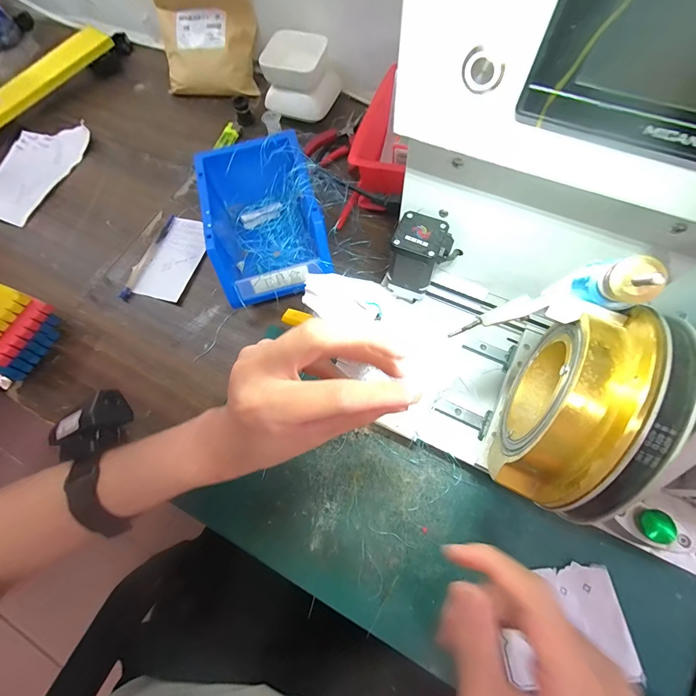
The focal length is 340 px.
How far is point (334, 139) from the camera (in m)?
0.473
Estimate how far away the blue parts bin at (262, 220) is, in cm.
39.7
